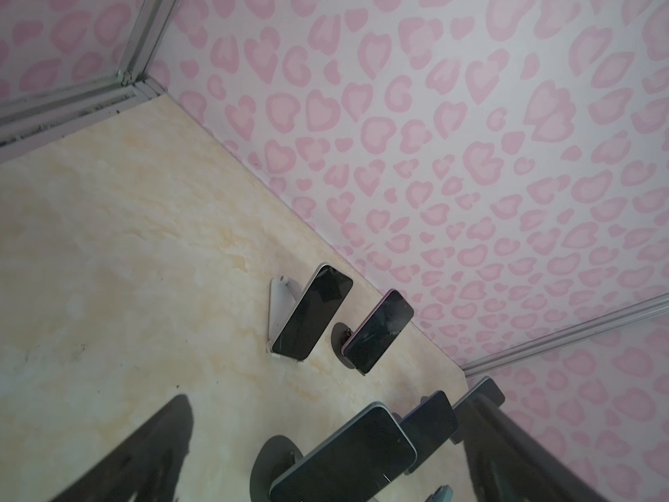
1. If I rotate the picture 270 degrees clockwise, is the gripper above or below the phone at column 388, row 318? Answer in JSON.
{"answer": "below"}
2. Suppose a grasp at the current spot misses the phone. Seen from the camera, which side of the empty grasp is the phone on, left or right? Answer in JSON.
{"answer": "right"}
